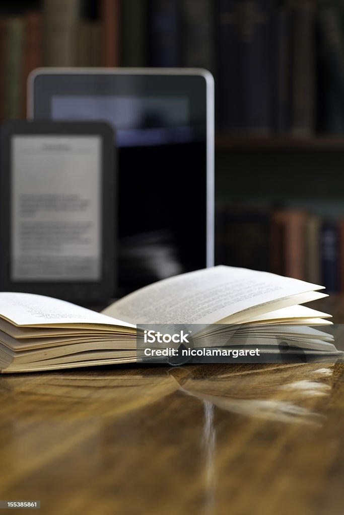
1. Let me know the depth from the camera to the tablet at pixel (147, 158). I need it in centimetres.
86.4
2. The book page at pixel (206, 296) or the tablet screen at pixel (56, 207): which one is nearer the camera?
book page
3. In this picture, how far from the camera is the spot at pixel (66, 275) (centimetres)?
78.0
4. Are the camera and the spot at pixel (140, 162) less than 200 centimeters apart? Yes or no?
Yes
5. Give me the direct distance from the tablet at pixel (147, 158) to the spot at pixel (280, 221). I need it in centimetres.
32.4
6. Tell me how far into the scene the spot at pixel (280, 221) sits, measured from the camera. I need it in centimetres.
113.5
